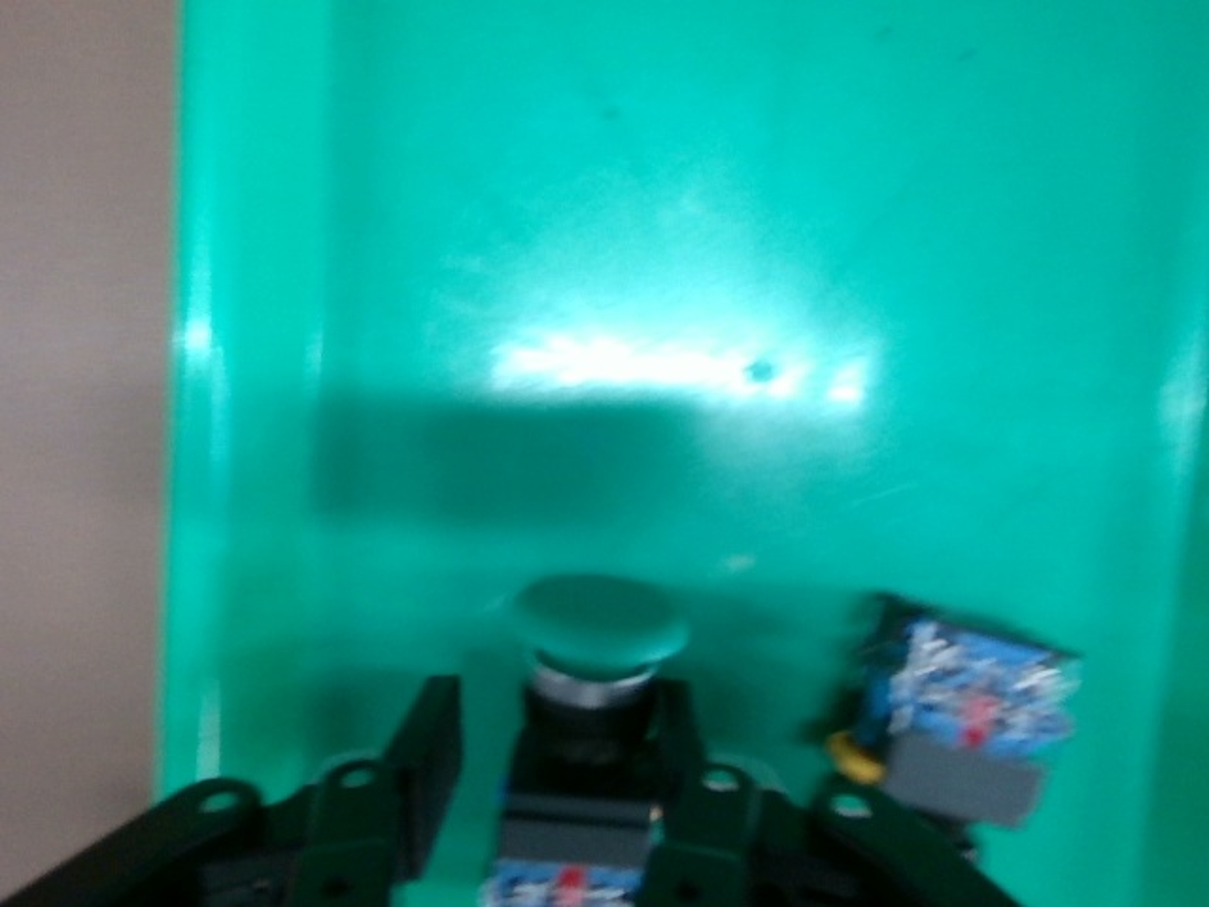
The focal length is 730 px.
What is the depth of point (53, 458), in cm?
17.7
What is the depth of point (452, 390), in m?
0.176
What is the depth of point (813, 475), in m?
0.177
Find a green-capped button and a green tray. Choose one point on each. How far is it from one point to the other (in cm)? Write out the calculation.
Green-capped button: at (597, 628), depth ~ 15.4 cm
Green tray: at (775, 310), depth ~ 17.5 cm
Gap in the image plane ~ 8.3 cm
Depth gap = 17.5 - 15.4 = 2.1 cm
Distance = sqrt(gap in the image plane**2 + depth gap**2) = sqrt(8.3**2 + 2.1**2) = 8.6 cm
